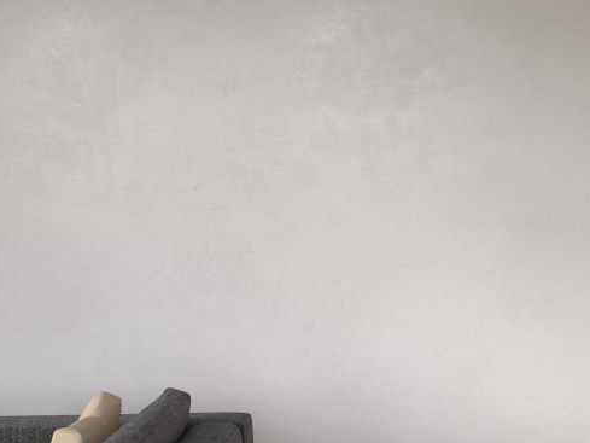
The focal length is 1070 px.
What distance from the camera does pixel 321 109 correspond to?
4874 millimetres

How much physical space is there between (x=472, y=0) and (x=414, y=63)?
382 millimetres

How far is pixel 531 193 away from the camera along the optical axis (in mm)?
4788

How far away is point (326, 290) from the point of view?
4902 millimetres

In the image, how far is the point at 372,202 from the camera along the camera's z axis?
4866 millimetres

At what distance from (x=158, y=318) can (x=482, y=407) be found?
5.03 feet

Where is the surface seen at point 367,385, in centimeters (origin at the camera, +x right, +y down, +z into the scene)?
(33, 75, 490)

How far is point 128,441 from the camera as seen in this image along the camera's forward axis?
3064 millimetres

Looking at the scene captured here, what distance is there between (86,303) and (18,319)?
335 mm

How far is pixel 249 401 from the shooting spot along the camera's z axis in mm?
4958

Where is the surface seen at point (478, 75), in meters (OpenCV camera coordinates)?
(0.83, -0.66, 4.80)

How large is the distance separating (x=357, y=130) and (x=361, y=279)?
2.22 ft

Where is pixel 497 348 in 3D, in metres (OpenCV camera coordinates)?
(0.91, 0.57, 4.83)

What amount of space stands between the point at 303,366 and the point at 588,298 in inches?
51.9

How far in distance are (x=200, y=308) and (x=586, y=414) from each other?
1807 mm

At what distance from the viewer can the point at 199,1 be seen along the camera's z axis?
194 inches

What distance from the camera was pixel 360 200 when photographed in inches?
192

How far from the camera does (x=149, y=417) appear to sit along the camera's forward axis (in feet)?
11.0
